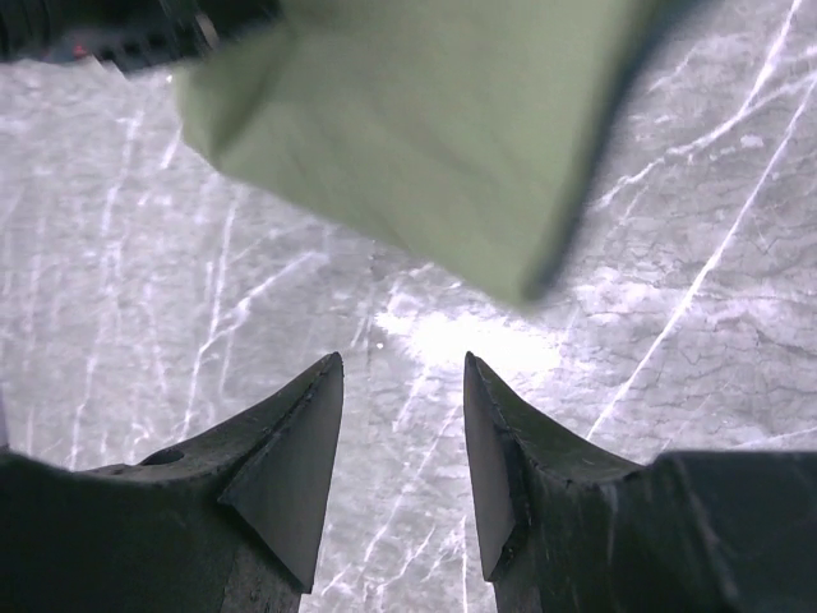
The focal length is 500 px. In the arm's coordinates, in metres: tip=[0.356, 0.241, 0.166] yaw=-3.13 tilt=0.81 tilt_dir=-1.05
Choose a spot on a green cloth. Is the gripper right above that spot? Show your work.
Green cloth: at (438, 127)
Going straight down, the gripper lands at: (536, 292)
Gap right in the image ≈ -0.056 m
Gap up in the image ≈ 0.091 m
Image right, in the arm's axes = (cos(yaw), sin(yaw)) = (cos(-3.13), sin(-3.13)) = (-1.000, -0.012)
Image up, in the arm's axes = (-sin(yaw), cos(yaw)) = (0.012, -1.000)
Move = gap right · image right + gap up · image up = -0.056 · (-1.000, -0.012) + 0.091 · (0.012, -1.000) = (0.057, -0.090) m
Goal = tip + move = (0.356, 0.241) + (0.057, -0.090) = (0.413, 0.151) m
Distance to move = √(0.057² + (-0.090)²) = 0.107 m
Lined up (within 0.02 m)? 0.107 ≥ 0.02, so no
